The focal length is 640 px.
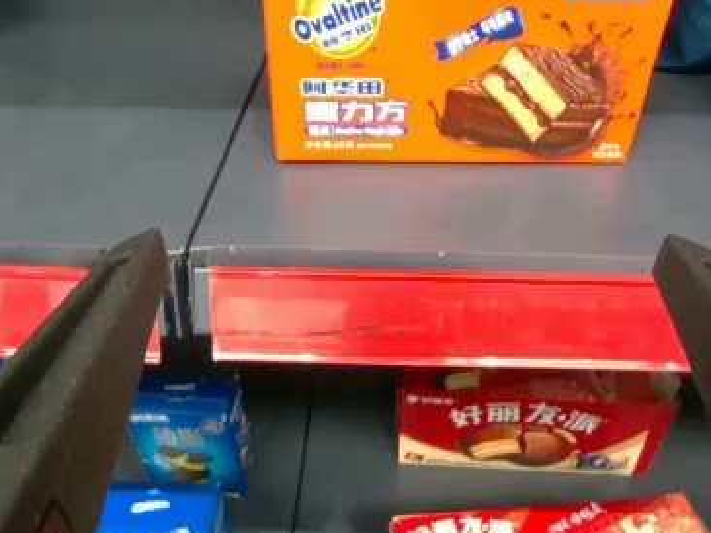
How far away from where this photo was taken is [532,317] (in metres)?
0.27

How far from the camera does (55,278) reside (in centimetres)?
27.3

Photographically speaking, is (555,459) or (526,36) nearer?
(526,36)

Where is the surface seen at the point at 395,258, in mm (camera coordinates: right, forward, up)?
(18, 273, 3)

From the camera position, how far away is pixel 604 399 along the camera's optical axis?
0.57 m

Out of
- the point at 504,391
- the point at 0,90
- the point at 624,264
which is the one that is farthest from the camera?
the point at 504,391

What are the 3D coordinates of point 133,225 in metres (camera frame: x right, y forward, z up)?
(-0.098, 0.287, 0.018)

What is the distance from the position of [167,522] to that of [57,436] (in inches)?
17.57

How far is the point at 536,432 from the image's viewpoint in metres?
0.61

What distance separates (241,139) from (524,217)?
15.6cm

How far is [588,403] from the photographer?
22.70 inches

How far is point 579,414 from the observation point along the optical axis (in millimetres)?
588

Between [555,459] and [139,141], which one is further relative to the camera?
[555,459]

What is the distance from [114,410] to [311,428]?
593mm

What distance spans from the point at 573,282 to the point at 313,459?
17.70 inches

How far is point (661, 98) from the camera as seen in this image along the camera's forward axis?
1.262 ft

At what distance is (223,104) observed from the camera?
378 millimetres

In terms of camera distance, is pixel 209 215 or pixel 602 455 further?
pixel 602 455

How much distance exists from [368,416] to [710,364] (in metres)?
0.59

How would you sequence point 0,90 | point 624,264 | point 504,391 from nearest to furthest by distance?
point 624,264 < point 0,90 < point 504,391

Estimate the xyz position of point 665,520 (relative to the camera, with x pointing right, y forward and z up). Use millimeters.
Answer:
(240, 485, -197)

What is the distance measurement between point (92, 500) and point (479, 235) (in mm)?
217

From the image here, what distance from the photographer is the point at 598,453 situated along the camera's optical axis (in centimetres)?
61.6
